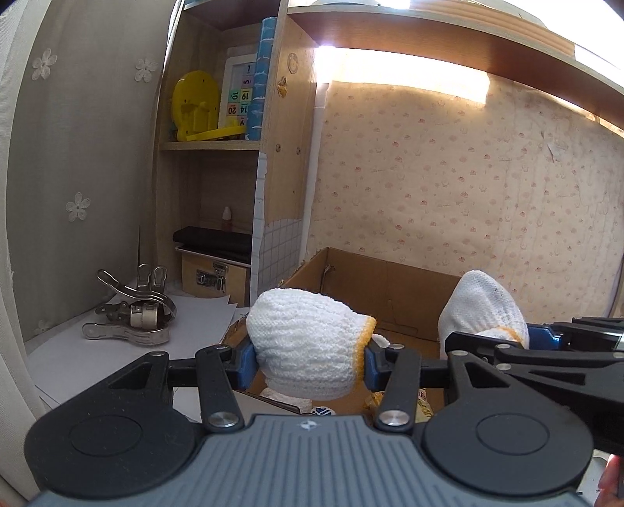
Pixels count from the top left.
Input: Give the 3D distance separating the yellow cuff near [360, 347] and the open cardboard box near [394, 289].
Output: 0.318 meters
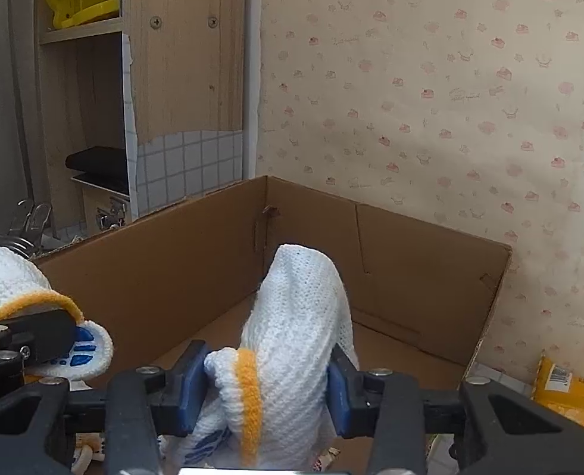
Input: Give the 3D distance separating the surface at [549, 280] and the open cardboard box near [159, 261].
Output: 0.293 meters
